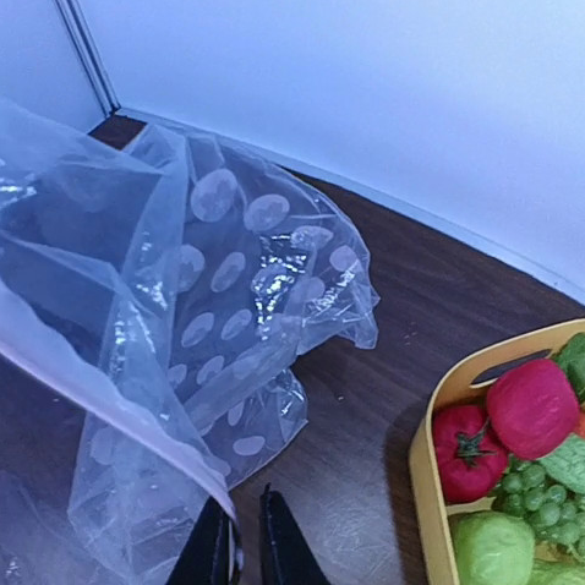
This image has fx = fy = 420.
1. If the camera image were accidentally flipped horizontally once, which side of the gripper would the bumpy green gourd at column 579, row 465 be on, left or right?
left
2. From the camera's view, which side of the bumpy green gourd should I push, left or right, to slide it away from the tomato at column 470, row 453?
left
